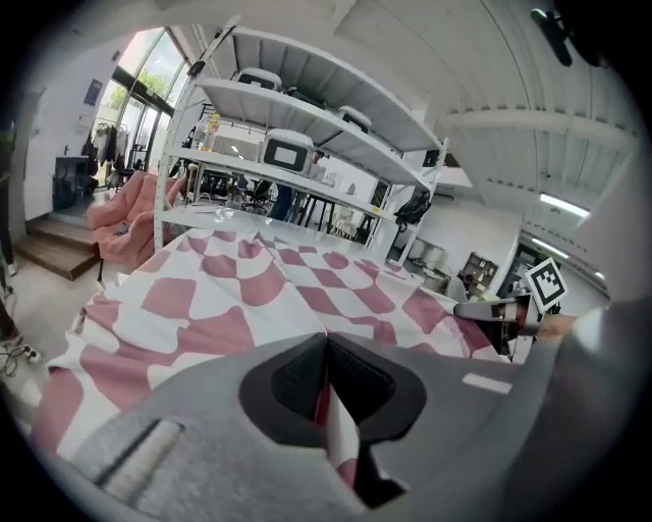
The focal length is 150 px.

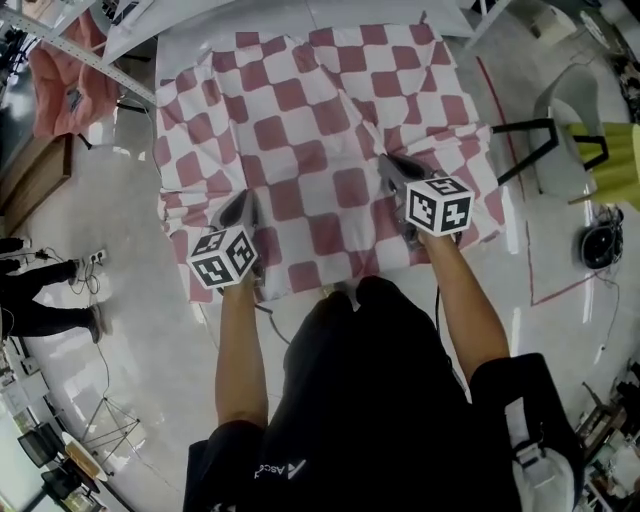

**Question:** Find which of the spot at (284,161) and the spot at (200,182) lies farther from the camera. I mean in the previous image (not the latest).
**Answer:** the spot at (200,182)

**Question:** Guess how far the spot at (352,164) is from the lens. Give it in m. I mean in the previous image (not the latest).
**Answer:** about 1.50 m

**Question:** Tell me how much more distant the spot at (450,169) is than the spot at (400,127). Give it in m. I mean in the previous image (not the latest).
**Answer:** about 2.26 m

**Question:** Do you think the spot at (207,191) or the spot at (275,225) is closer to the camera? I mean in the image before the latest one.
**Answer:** the spot at (275,225)

